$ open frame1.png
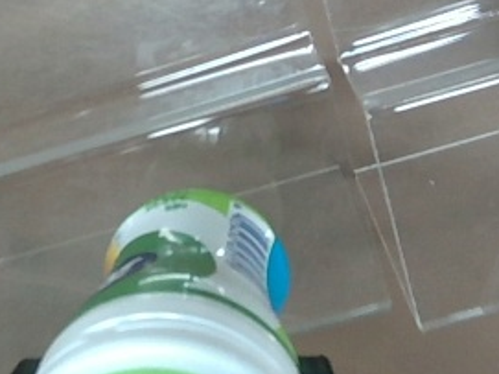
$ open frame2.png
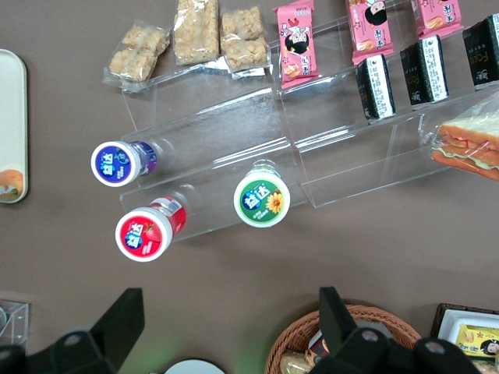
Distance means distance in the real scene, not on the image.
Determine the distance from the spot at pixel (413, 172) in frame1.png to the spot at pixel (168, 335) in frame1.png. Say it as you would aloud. eleven inches
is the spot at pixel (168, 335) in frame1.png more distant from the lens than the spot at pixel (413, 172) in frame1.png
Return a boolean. false
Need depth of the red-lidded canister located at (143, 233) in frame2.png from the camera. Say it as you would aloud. twelve inches
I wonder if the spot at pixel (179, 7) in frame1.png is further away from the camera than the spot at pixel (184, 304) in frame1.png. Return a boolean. true
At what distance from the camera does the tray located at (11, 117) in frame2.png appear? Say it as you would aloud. twenty-one inches
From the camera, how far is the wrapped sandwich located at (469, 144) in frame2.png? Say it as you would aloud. twelve inches
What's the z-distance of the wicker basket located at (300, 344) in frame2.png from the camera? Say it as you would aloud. twenty-one inches
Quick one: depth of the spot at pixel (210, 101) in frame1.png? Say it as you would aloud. fourteen inches
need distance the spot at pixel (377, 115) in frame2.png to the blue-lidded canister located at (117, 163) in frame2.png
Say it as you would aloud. thirteen inches
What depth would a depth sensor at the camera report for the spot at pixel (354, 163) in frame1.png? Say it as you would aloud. fourteen inches
